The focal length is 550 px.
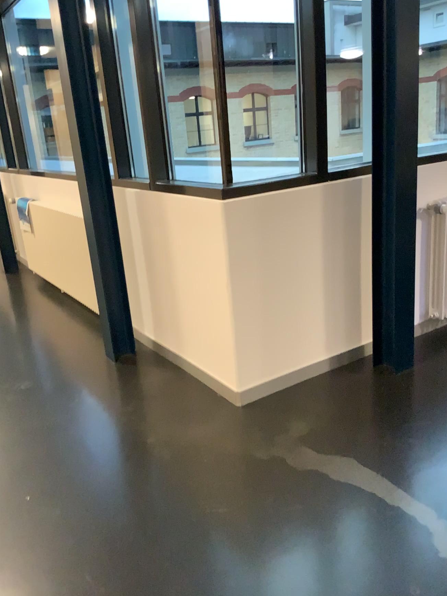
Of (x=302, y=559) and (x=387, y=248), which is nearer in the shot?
(x=302, y=559)

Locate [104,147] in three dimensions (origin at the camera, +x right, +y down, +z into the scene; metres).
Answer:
(-0.74, -0.93, 3.39)

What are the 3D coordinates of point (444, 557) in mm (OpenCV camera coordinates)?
(714, 839, 1787)

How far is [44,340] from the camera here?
3961mm

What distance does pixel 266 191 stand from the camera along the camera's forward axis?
263cm

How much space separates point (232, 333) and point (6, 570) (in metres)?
1.35

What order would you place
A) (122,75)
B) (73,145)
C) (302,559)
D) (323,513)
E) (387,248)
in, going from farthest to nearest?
(122,75) → (73,145) → (387,248) → (323,513) → (302,559)

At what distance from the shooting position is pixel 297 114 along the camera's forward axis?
2.74m

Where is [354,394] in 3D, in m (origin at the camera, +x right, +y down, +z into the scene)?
(0.68, 0.50, 2.86)

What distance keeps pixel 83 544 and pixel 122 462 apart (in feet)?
1.64

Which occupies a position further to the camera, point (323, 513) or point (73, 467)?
point (73, 467)

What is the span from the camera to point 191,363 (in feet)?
10.5

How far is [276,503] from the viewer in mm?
2102

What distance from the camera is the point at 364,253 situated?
3.03m

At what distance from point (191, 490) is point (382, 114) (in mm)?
1932

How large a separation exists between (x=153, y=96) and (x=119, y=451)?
6.16 ft

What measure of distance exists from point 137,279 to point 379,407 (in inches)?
65.8

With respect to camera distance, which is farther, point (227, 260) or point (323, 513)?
point (227, 260)

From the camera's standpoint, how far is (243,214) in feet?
8.49

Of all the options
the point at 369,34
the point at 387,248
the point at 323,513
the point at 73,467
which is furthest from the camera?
the point at 387,248

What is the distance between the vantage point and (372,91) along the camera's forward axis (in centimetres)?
265

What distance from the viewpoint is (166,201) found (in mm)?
2952

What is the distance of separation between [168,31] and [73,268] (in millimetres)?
1855
